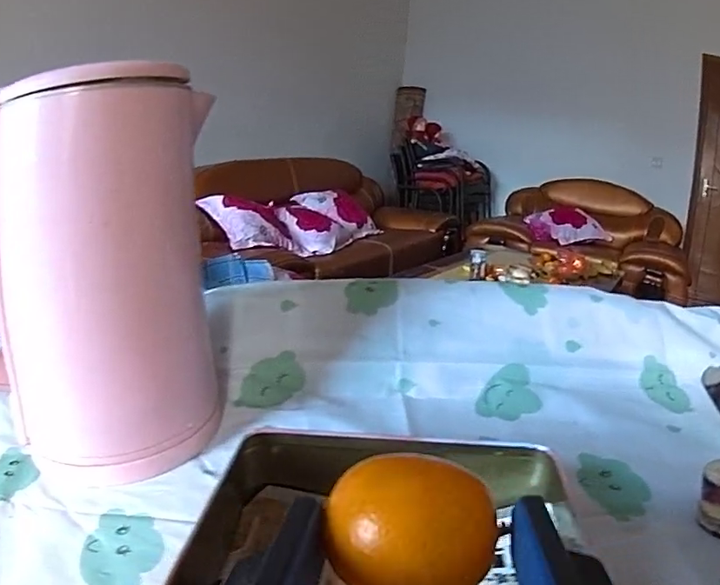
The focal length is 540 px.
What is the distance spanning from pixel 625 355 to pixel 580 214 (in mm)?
3305

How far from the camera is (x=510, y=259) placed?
2.36 metres

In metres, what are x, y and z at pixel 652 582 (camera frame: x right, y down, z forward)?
(0.134, 0.131, 0.191)

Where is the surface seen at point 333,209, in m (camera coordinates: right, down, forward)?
(-0.158, -0.486, 3.071)

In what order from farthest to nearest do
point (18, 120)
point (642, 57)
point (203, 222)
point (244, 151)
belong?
point (642, 57) → point (244, 151) → point (203, 222) → point (18, 120)

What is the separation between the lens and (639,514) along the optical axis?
0.24 meters

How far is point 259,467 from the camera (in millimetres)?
247

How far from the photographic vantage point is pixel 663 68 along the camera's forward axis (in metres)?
3.50

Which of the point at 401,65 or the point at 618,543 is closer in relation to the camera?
the point at 618,543

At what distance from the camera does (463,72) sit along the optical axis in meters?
4.35

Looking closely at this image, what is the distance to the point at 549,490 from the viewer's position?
222 millimetres

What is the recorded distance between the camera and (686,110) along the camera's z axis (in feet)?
11.41

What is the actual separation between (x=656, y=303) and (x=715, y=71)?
13.796 feet

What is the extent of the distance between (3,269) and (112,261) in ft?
0.22

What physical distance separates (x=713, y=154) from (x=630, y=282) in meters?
1.63

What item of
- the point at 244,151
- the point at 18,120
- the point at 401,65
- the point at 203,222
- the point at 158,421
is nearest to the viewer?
the point at 18,120

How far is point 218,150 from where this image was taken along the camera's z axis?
9.934 feet

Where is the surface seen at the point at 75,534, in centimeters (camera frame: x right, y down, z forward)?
(-14.9, 11.5, 22.2)

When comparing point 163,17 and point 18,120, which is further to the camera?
point 163,17

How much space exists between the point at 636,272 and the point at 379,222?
5.603ft

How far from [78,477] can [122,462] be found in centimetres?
3.1

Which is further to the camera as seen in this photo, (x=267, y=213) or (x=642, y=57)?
(x=642, y=57)

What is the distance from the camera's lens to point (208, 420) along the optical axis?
1.045 ft
